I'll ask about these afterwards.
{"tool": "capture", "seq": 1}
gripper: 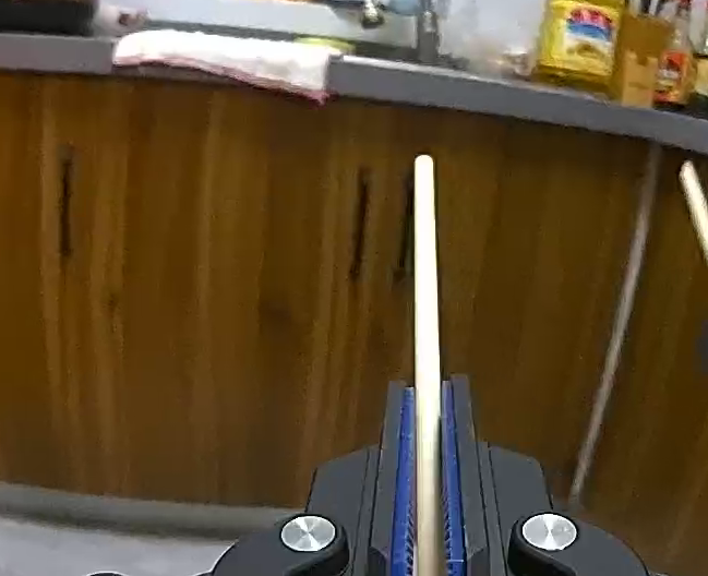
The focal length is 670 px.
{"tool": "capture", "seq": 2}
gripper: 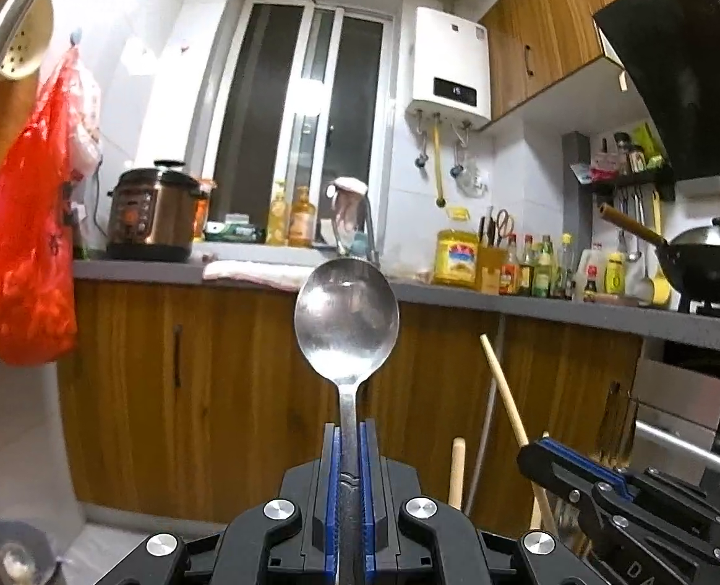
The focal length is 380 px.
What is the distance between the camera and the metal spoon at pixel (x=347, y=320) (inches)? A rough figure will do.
6
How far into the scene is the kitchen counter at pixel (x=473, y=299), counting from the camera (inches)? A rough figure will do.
37
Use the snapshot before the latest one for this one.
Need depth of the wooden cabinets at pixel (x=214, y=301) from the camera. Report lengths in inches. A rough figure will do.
36
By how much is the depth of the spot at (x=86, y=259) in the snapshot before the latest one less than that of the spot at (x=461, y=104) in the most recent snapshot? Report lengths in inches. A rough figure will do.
20
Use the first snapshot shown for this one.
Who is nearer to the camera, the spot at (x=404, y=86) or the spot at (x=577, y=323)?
spot at (x=404, y=86)
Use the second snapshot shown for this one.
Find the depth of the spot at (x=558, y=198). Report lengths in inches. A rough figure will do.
54
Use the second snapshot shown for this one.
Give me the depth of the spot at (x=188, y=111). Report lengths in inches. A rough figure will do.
48
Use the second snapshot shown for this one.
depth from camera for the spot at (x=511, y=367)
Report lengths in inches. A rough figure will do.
36
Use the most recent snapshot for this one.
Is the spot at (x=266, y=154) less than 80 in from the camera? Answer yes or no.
Yes.
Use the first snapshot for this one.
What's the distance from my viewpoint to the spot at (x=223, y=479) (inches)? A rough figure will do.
40
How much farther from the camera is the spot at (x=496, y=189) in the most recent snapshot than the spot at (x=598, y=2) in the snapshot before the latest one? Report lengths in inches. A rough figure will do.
13
